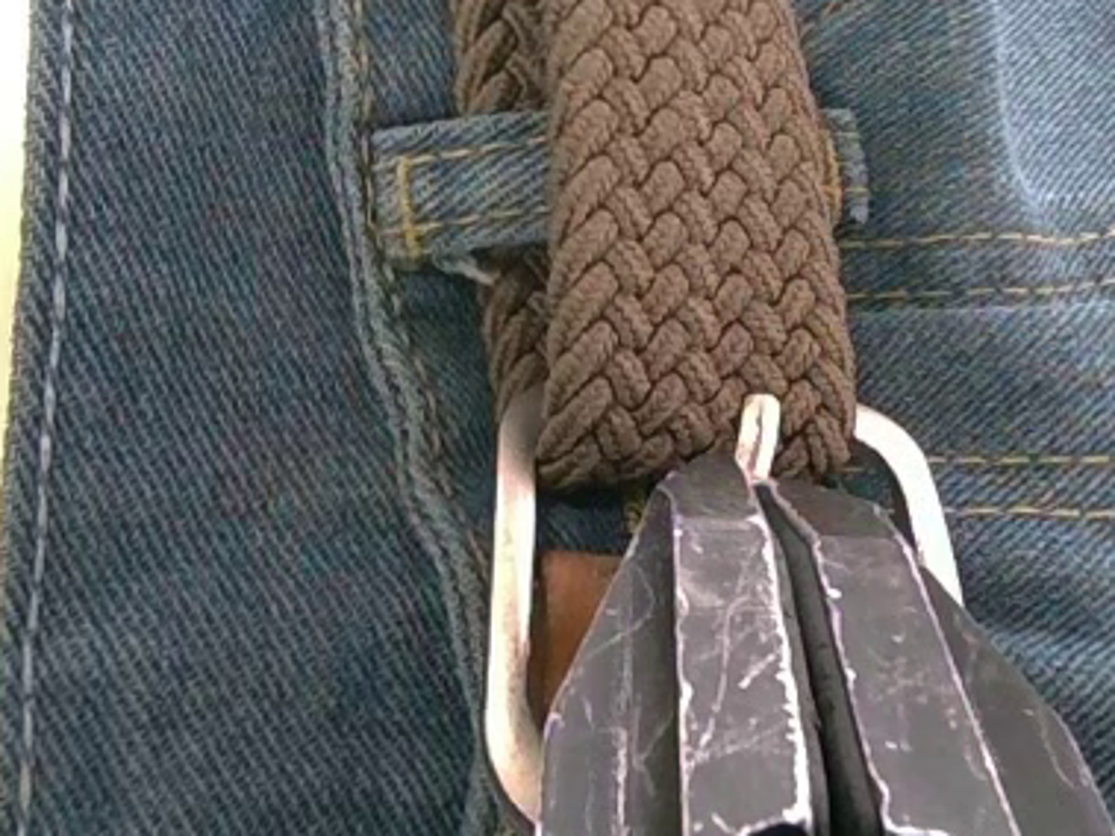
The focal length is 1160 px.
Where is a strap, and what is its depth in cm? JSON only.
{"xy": [695, 289], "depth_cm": 9.9}
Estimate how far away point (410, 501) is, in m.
0.11
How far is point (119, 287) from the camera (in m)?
0.11
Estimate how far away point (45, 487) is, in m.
0.10
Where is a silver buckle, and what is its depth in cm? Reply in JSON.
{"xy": [513, 740], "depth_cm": 9.4}
